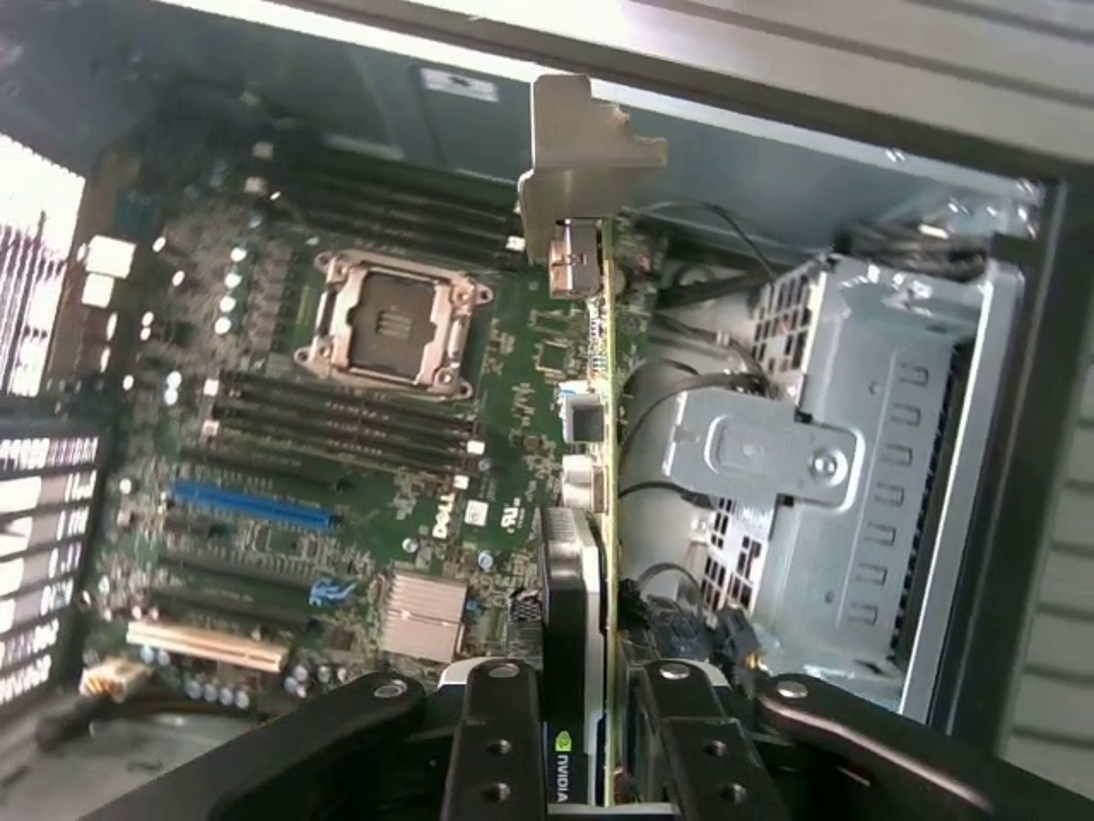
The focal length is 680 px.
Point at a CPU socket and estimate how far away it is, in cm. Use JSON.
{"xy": [394, 324], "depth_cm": 38.2}
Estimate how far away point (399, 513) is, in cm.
38.4
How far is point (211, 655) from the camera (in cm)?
36.9
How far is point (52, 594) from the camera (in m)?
0.36
